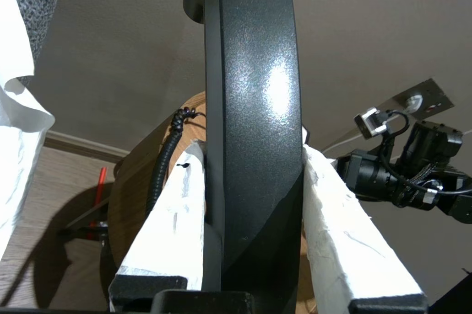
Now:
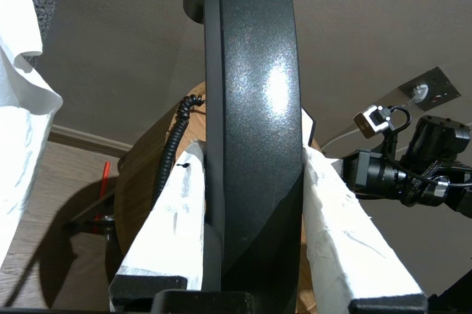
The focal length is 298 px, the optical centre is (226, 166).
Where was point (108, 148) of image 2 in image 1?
[104, 154]
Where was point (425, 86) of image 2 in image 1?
[419, 97]
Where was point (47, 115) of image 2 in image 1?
[39, 133]
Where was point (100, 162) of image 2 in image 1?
[96, 168]
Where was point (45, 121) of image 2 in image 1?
[36, 138]
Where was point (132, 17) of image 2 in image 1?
[128, 27]
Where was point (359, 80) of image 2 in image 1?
[354, 90]
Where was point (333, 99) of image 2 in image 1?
[329, 108]
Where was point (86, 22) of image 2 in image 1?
[82, 32]
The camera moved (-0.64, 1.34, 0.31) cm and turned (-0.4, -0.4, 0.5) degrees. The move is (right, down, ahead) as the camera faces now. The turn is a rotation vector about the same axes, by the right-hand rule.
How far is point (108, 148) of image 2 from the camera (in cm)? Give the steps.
Same point in image 1: (104, 154)
Lens distortion: small
With the camera's turn undone = (104, 154) rotated by (0.4, 0.4, -0.5) degrees = (106, 153)
Shift in y = 153 - 148 = 5 px, too small to triangulate
Depth: about 89.7 cm
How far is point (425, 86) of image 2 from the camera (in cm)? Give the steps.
Same point in image 1: (419, 97)
Lens distortion: small
With the camera's turn undone = (419, 97) rotated by (0.4, 0.4, -0.5) degrees = (422, 93)
Shift in y = 93 - 86 = 7 px, too small to triangulate
Depth: about 71.9 cm
